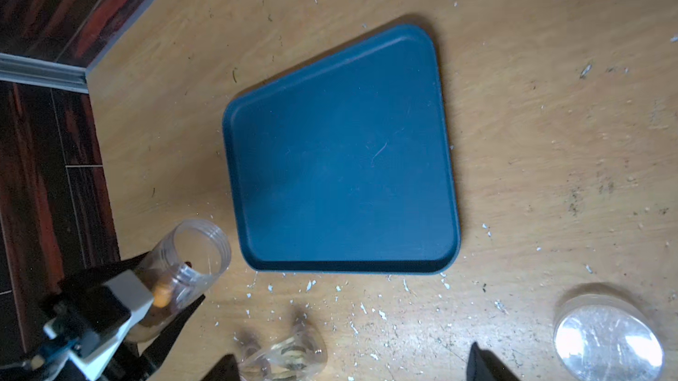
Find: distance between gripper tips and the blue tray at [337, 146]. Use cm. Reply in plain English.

Measured from the fingertips, the blue tray at [337, 146] is 27.1 cm away.

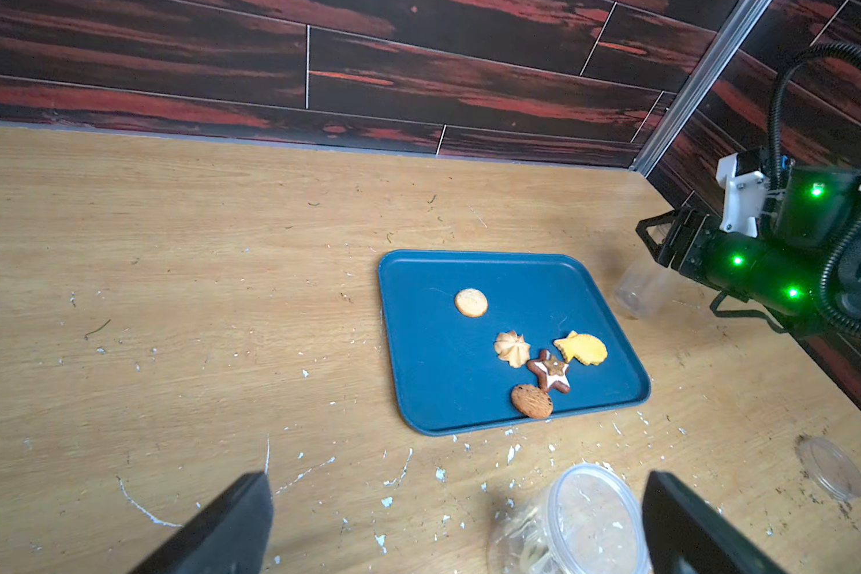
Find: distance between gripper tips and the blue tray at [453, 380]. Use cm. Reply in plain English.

Measured from the fingertips, the blue tray at [453, 380] is 30.6 cm away.

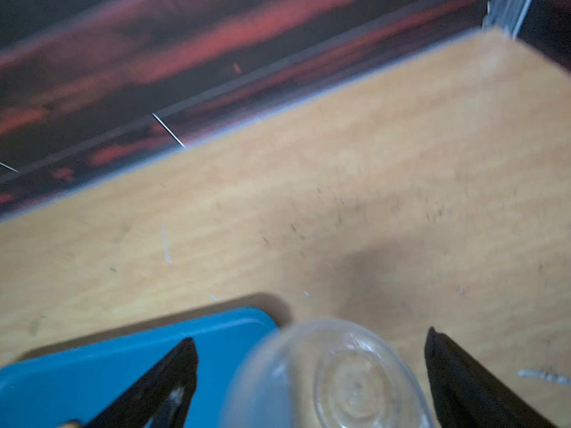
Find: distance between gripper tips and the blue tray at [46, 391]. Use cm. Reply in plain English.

Measured from the fingertips, the blue tray at [46, 391] is 28.6 cm away.

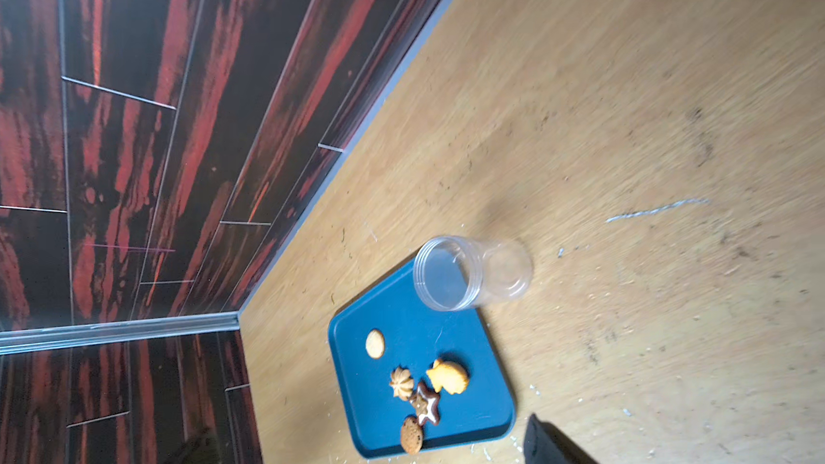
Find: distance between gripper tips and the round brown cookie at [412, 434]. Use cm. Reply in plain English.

Measured from the fingertips, the round brown cookie at [412, 434] is 38.9 cm away.

